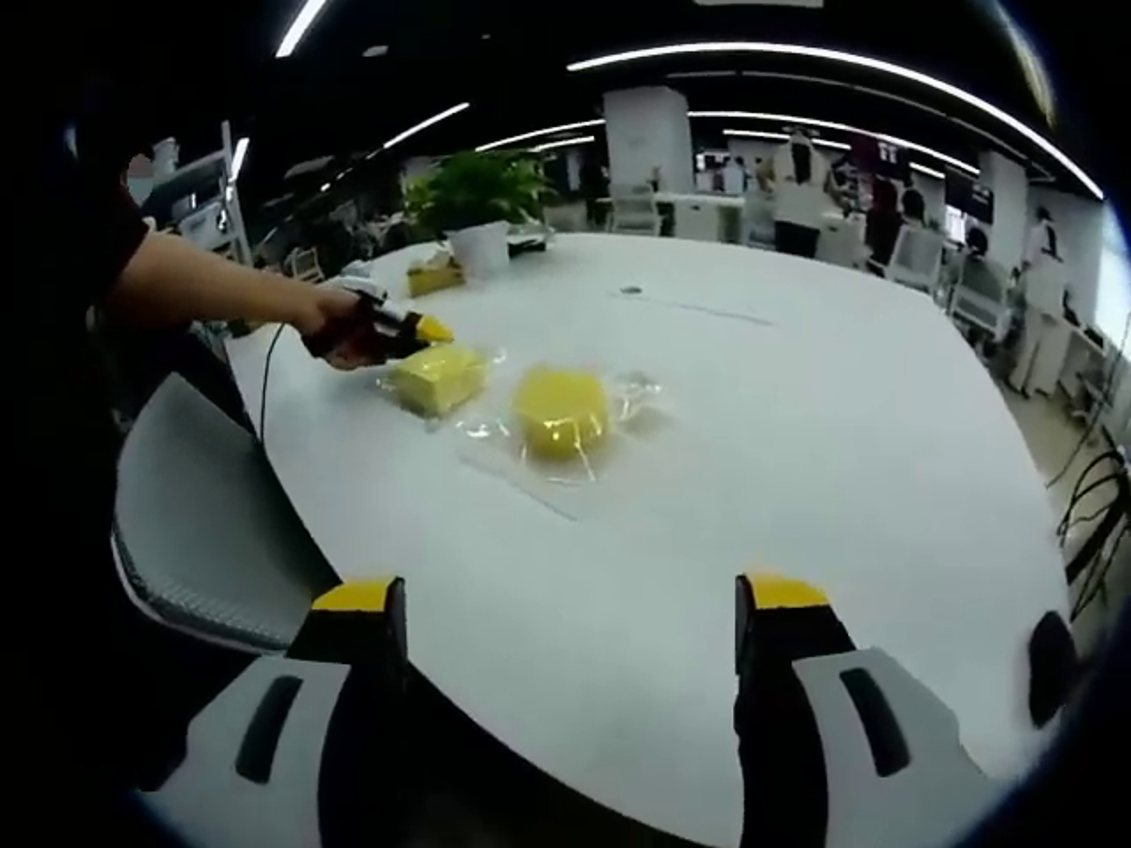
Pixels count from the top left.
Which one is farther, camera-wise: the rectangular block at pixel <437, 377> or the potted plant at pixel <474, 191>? the potted plant
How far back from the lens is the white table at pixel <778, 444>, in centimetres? about 28.1 cm
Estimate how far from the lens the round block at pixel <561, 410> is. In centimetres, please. about 29.1 cm
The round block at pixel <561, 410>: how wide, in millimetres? about 77 mm
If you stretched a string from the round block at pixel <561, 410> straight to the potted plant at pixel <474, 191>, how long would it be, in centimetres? about 69.6 cm
